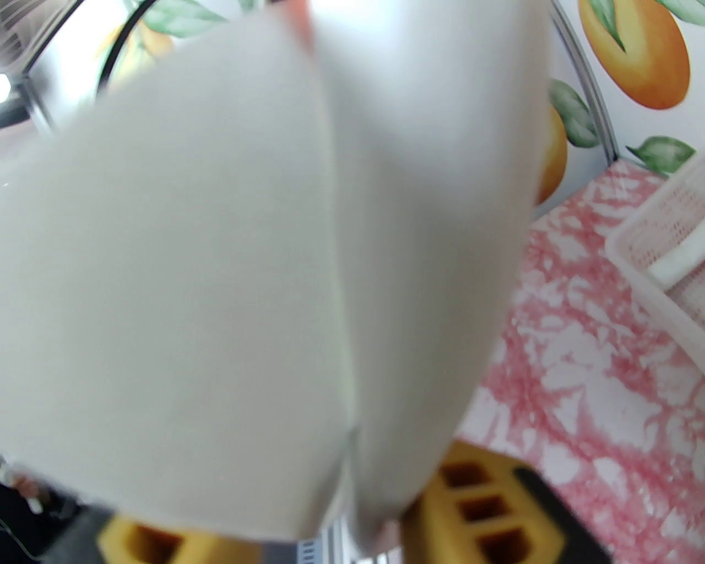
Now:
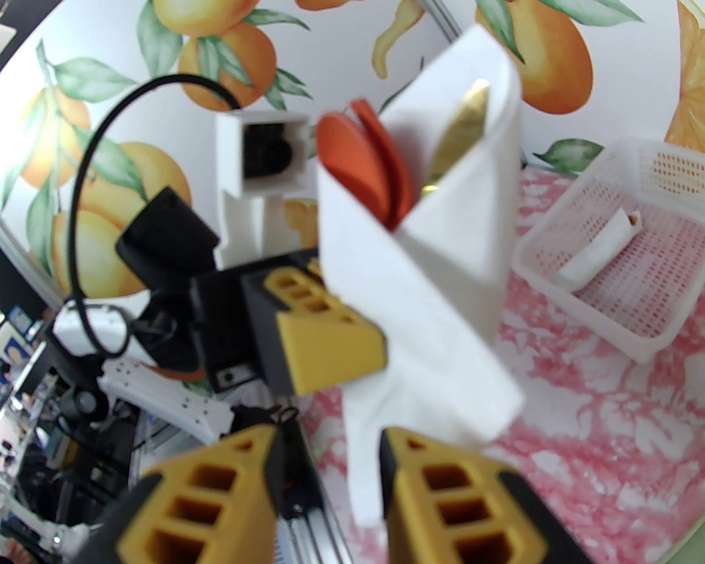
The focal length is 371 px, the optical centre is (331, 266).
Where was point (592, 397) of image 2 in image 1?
[661, 409]
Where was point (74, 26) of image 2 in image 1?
out of view
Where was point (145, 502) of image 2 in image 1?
on the gripper
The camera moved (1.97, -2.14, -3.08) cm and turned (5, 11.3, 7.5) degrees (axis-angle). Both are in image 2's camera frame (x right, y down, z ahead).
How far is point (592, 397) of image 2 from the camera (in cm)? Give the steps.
Match in image 1: (661, 409)
Lens distortion: too large to triangulate
Depth ≈ 32.0 cm
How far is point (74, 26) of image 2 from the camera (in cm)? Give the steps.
Match in image 1: out of view, so can't triangulate
Depth ≈ 44.2 cm
